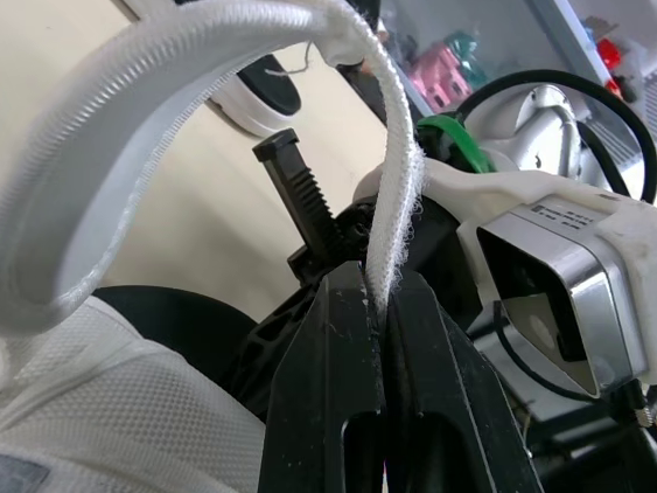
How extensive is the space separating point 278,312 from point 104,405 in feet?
0.218

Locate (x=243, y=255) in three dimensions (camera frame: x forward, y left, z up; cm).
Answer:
(22.8, 4.2, -0.4)

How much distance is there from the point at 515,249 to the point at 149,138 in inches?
3.59

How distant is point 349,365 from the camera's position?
63mm

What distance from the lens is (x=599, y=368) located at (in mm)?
108

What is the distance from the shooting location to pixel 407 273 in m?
0.083

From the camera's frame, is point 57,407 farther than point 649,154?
No

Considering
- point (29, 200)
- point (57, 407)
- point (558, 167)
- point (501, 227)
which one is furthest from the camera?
point (558, 167)

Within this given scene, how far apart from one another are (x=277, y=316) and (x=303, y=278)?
25 millimetres

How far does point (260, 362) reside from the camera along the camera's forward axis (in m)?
0.130

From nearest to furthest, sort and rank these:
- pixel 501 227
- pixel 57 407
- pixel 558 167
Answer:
pixel 57 407
pixel 501 227
pixel 558 167

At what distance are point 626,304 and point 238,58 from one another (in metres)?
0.098

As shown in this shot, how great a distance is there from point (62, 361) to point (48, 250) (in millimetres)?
34

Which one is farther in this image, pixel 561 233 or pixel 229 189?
pixel 229 189

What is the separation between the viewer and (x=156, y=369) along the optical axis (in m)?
0.100

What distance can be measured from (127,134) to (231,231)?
0.166m

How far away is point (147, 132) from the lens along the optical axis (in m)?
0.067

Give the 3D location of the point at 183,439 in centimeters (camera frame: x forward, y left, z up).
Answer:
(9.5, 3.0, -4.0)

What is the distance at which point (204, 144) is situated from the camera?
0.252m

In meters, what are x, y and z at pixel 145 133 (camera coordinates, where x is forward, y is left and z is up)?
(0.067, 0.027, 0.017)

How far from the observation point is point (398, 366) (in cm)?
6.6

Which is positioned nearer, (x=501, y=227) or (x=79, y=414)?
(x=79, y=414)

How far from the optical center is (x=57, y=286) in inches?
3.26
